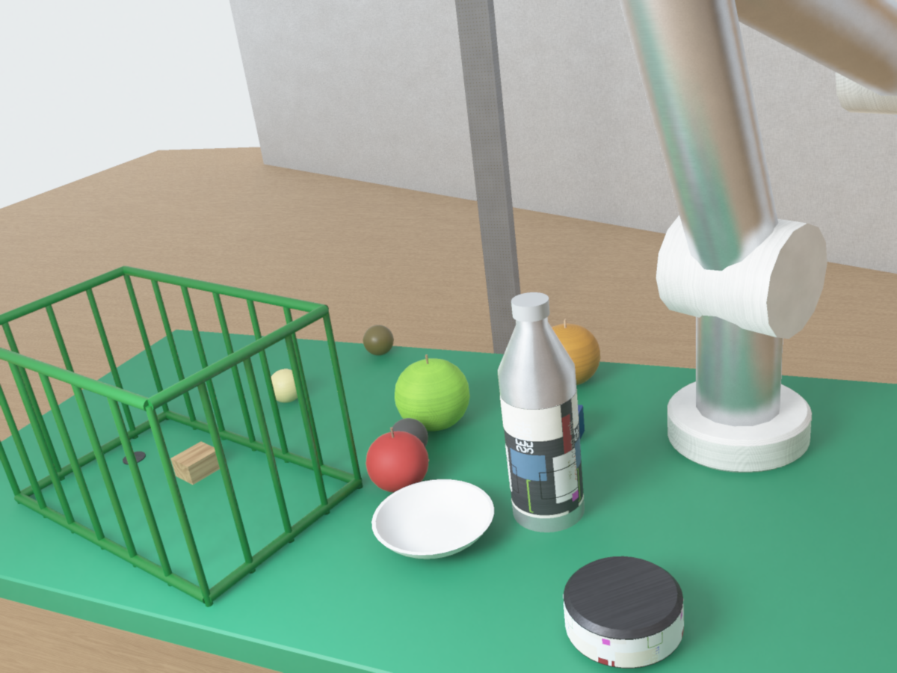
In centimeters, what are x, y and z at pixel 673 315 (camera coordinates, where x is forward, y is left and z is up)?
(279.0, -73.1, 6.9)

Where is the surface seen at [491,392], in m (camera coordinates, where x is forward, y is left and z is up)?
(0.989, -0.049, -0.064)

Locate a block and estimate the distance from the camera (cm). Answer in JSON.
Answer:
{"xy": [195, 463], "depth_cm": 88.3}

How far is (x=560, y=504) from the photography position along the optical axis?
2.411 feet

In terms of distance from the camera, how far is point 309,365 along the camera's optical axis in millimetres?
1116

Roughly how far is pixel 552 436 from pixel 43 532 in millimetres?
511

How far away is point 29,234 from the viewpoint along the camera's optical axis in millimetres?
4787

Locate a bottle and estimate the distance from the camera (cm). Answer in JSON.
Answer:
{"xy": [540, 421], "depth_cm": 70.0}

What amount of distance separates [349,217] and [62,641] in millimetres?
2854

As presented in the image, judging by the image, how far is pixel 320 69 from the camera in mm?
4881

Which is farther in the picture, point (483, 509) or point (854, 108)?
point (854, 108)

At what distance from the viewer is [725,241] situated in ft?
2.330

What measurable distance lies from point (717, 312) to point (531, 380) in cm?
19.0

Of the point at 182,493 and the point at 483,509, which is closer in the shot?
the point at 483,509

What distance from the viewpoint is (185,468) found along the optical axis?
2.893 feet

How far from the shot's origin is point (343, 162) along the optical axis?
16.559 feet

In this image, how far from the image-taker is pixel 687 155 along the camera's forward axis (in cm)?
66.6

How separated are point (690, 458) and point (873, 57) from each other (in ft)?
1.327

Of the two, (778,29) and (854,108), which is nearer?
(778,29)
